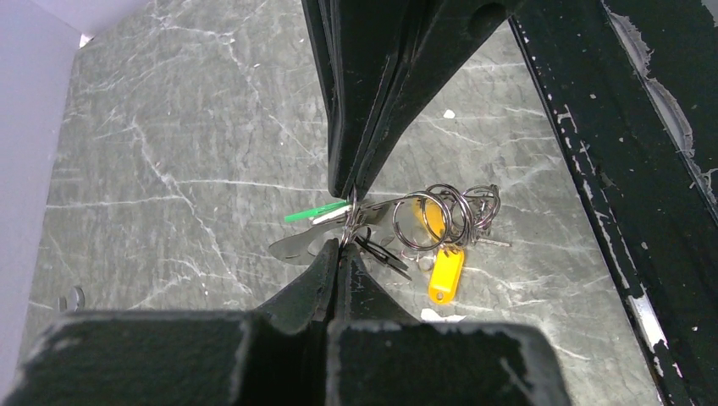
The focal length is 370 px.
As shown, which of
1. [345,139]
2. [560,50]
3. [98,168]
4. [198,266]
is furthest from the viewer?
[98,168]

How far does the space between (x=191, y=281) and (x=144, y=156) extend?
0.216m

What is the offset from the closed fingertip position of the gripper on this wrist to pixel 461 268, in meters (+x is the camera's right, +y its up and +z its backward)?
(0.086, -0.031, -0.133)

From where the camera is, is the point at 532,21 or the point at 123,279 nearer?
the point at 532,21

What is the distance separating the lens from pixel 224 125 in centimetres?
45.1

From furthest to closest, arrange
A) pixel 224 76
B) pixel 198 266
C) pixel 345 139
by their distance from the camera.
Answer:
1. pixel 224 76
2. pixel 198 266
3. pixel 345 139

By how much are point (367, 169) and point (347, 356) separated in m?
0.095

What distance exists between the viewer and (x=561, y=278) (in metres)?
0.256

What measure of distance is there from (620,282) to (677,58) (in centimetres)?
16.7

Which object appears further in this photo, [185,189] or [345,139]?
[185,189]

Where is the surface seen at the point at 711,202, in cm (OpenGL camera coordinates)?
(22.4, 0.2, -22.9)

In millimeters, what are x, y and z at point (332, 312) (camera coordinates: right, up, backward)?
(-6, -24, -82)

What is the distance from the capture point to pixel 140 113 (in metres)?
0.540

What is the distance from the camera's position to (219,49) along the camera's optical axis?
0.501 metres

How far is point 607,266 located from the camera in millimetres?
247

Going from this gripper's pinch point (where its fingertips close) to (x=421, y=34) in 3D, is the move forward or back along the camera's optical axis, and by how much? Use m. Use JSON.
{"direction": "back", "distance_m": 0.064}

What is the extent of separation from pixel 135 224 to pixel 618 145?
1.724 ft

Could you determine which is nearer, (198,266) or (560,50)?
(560,50)

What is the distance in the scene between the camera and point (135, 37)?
61.2 cm

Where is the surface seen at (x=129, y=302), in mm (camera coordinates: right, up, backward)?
(-273, -116, -434)

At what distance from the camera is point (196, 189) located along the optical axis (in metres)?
0.441

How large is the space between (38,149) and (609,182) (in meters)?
0.789

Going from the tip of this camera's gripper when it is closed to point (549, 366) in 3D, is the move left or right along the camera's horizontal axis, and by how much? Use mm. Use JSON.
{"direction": "right", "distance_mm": 23}

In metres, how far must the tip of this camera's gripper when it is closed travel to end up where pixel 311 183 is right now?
0.228

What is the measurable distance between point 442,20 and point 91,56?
80.4cm

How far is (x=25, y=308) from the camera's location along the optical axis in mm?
521

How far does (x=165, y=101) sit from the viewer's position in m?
0.520
